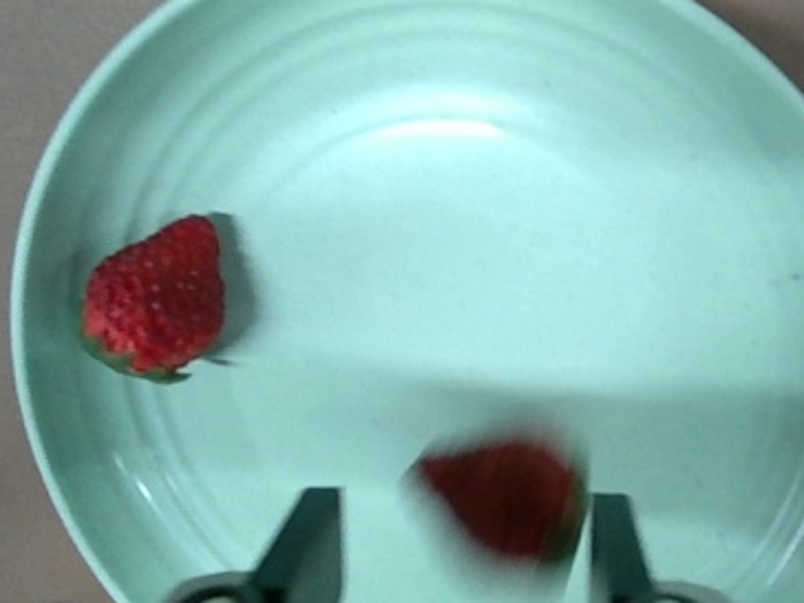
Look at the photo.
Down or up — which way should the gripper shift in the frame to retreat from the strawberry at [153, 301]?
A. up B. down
B.
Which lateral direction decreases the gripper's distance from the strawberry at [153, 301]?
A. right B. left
B.
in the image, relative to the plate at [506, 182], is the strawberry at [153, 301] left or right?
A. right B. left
B.
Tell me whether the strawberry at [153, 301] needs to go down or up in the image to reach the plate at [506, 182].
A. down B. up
B.
